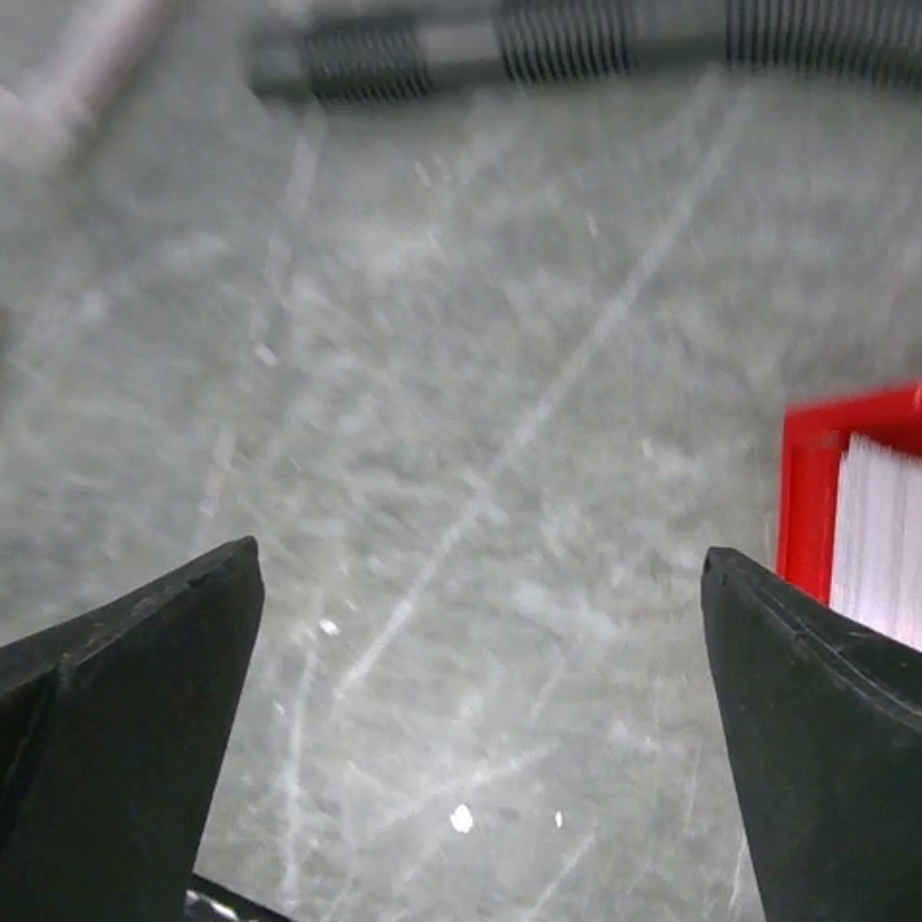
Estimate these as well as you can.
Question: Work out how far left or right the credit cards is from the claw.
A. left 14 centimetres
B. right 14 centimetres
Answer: B.

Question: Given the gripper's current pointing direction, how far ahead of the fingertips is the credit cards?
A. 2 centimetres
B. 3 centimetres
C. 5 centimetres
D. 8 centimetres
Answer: D.

